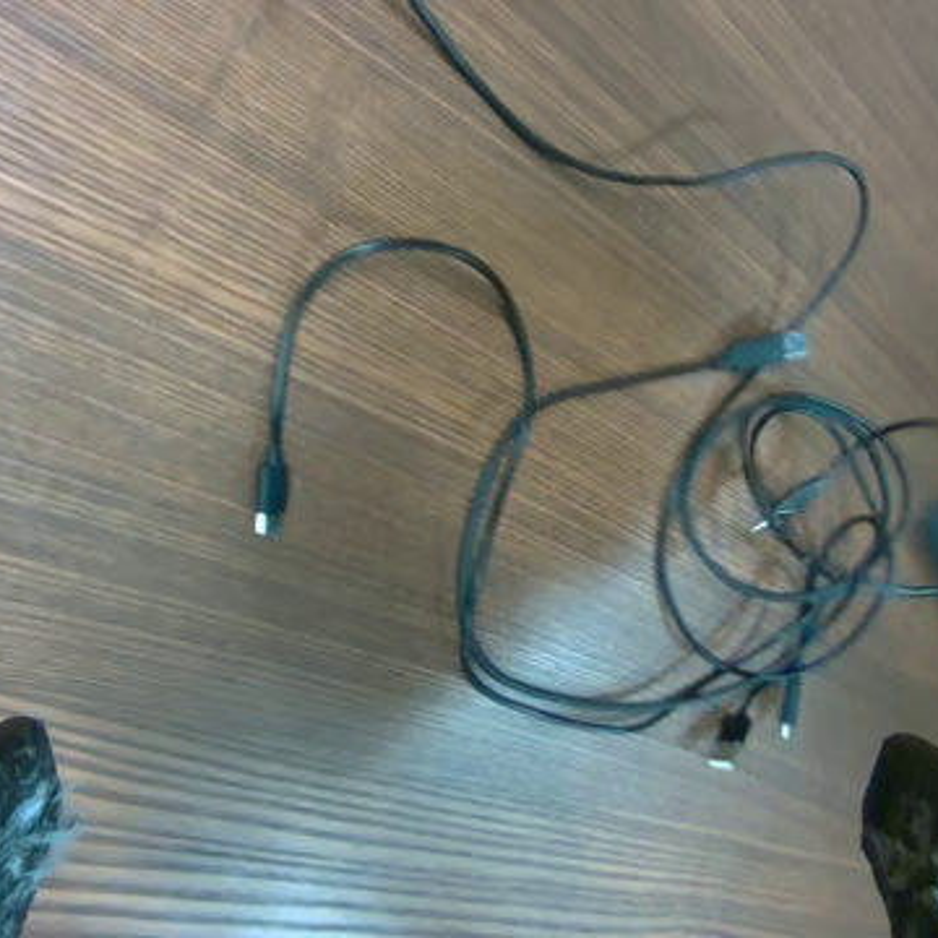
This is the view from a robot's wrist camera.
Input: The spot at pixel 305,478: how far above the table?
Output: Its height is 0.0 cm.
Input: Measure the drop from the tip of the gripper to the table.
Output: I'd estimate 18.9 cm.
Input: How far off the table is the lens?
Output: It's 26.4 cm up.
